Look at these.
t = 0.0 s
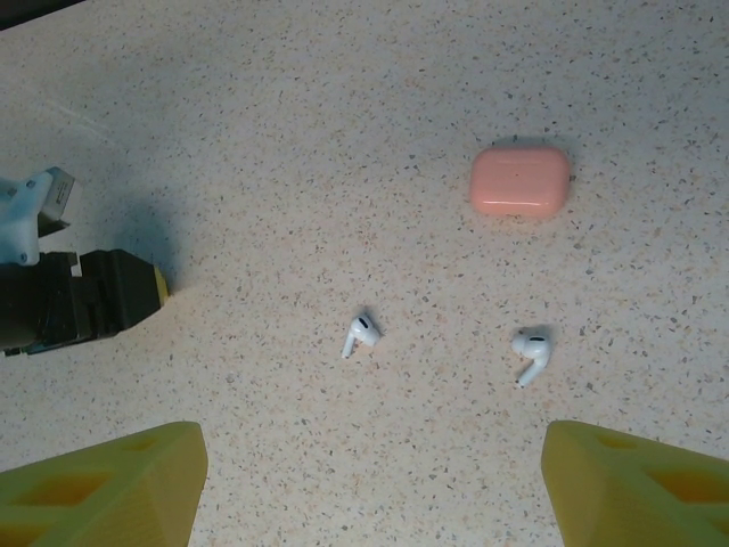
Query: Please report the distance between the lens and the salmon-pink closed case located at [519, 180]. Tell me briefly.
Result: Roughly 274 mm.
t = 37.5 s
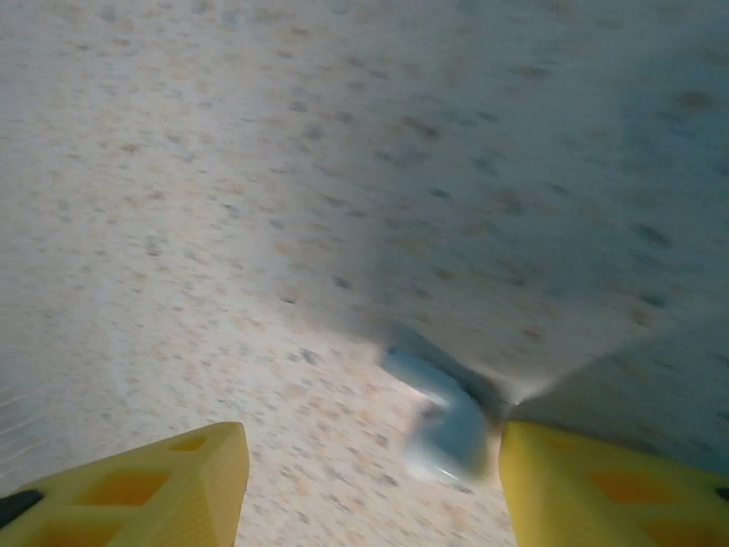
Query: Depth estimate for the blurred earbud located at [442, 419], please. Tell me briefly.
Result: The camera is 97 mm from the blurred earbud located at [442, 419].
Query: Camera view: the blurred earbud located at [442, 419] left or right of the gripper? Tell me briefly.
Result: Right.
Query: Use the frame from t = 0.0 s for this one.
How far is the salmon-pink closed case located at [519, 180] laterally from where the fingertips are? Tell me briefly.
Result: 92 mm to the right, more or less.
